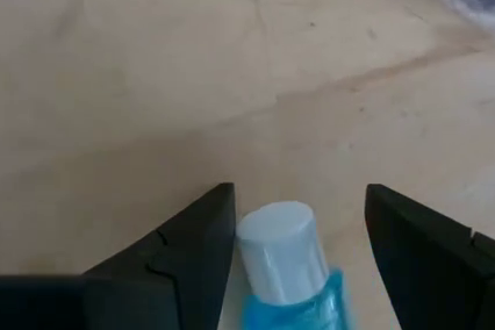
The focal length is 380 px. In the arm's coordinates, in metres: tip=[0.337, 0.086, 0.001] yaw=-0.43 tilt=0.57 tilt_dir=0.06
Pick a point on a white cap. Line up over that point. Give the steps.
White cap: pixel (278, 255)
Spot straight below the gripper: (291, 195)
Gap right in the picture ≈ -0.013 m
Gap up in the picture ≈ -0.010 m
Picture right, in the arm's axes = (cos(yaw), sin(yaw)) = (cos(-0.43), sin(-0.43)) = (0.909, -0.417)
Picture up, in the arm's axes = (-sin(yaw), cos(yaw)) = (0.417, 0.909)
Move = gap right × picture right + gap up × picture up = -0.013 × (0.909, -0.417) + (-0.010) × (0.417, 0.909) = (-0.016, -0.004) m
Target = tip + move = (0.337, 0.086) + (-0.016, -0.004) = (0.321, 0.082) m
Length of the move = √((-0.016)² + (-0.004)²) = 0.016 m
Already lined up (within 0.02 m)? 0.016 < 0.02, so yes
